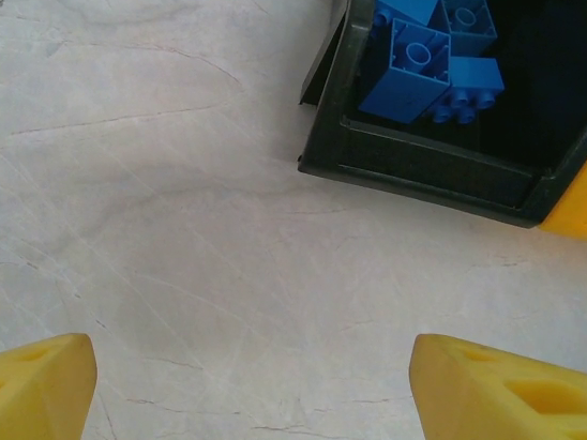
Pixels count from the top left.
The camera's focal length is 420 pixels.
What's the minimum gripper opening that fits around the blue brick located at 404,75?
42 mm.

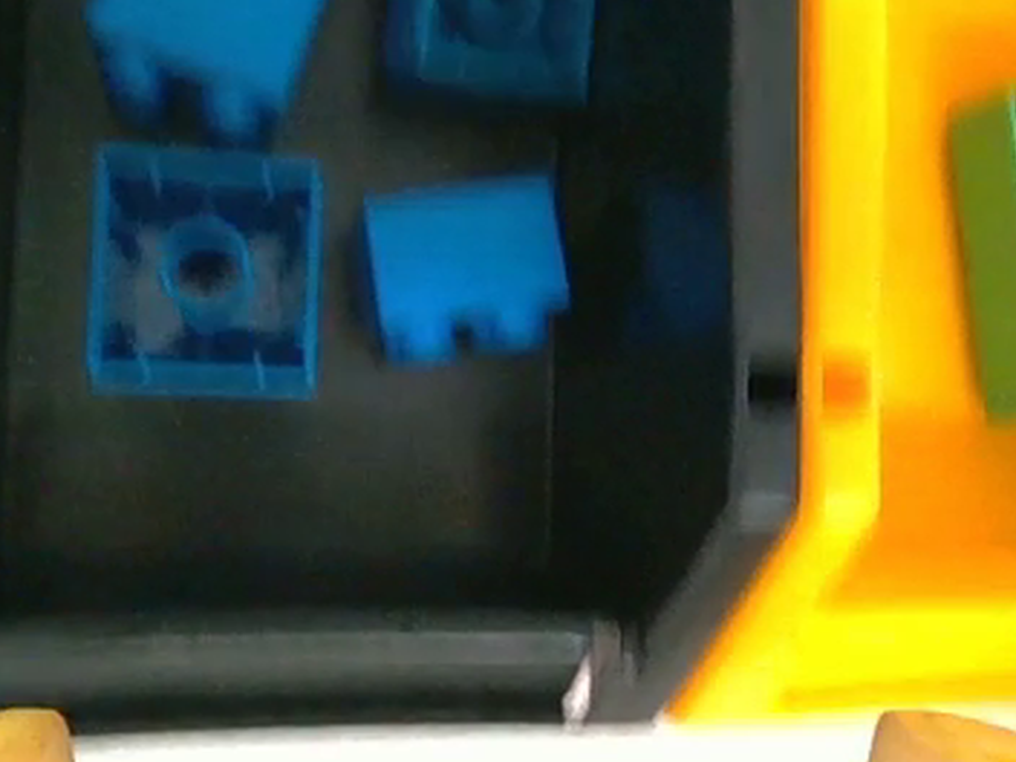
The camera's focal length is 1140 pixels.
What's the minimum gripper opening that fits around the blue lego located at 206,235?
32 mm.

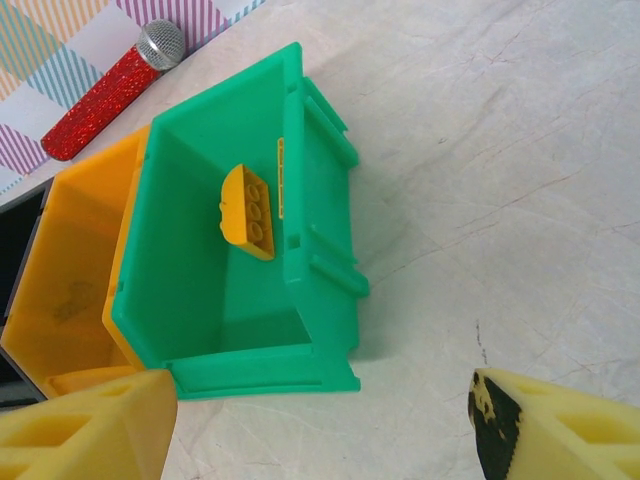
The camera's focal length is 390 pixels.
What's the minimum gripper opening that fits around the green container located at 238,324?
130 mm.

